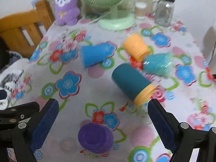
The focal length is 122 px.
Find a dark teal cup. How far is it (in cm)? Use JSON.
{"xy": [131, 85], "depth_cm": 27.4}
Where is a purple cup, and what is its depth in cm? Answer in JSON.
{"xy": [95, 137], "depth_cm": 18.4}
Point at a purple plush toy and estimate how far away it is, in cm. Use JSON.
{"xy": [65, 4], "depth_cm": 49.6}
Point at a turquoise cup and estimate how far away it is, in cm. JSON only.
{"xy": [158, 63], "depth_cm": 29.7}
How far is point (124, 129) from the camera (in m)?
0.256
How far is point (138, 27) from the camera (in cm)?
49.5
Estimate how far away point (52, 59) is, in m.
0.433
